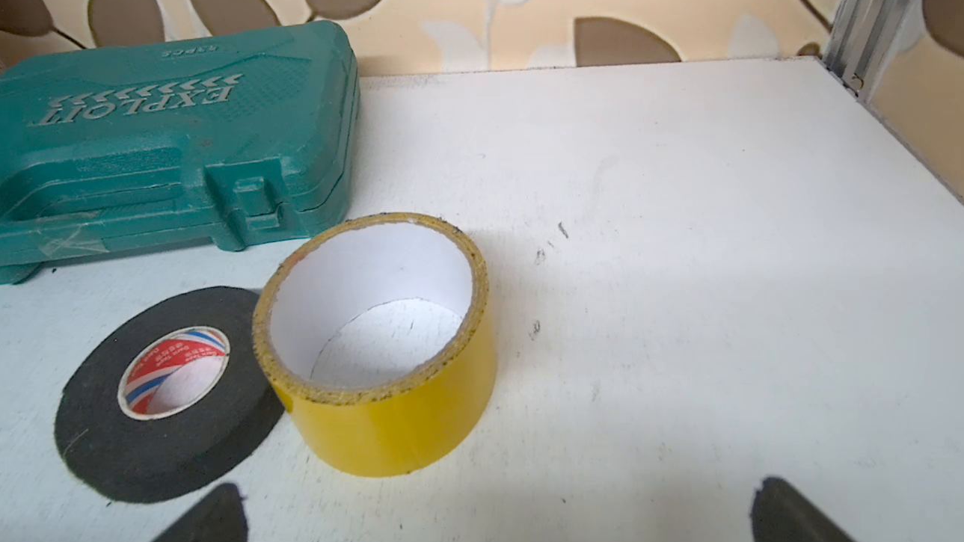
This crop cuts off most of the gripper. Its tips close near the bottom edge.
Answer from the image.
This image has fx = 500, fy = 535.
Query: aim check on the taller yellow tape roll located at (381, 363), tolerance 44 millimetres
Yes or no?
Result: No.
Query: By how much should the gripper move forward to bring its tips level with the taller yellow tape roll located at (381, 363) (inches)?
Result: Approx. 4.6 inches.
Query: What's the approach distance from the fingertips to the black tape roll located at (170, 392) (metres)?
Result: Approx. 0.096 metres.
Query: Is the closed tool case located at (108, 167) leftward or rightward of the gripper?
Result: Left.
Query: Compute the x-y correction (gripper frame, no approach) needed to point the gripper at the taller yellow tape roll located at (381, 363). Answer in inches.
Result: 2.0 inches to the left, 2.6 inches down.
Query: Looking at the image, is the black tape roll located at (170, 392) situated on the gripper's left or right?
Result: Left.
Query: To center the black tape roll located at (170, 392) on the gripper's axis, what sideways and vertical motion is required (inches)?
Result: 5.3 inches to the left, 2.5 inches down.
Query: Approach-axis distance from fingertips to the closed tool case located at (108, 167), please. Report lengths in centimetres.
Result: Approx. 20.8 centimetres.
